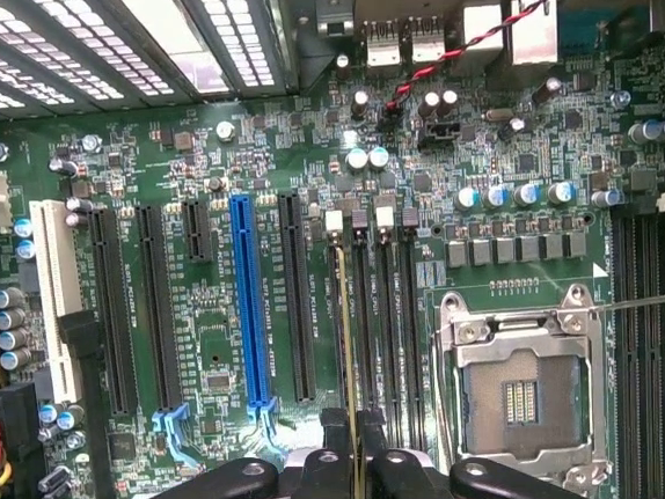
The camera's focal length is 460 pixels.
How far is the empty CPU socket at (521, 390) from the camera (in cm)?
20.9
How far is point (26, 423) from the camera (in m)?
0.20
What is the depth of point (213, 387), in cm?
20.7
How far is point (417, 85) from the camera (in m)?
0.20
